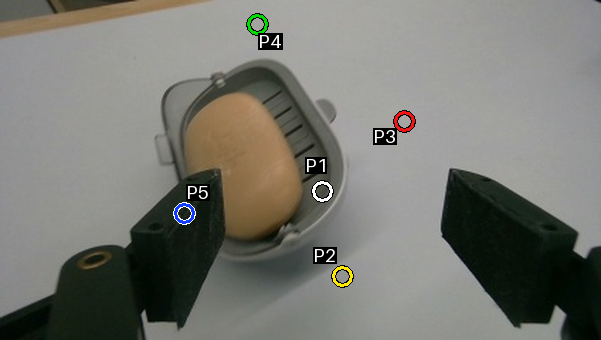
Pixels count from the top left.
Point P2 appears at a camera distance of 7.0 inches.
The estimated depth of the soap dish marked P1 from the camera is 6.5 inches.
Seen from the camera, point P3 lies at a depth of 10.2 inches.
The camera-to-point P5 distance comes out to 2.9 inches.
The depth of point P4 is 13.2 inches.
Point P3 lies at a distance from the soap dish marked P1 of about 5.2 inches.
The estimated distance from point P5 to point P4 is 12.3 inches.
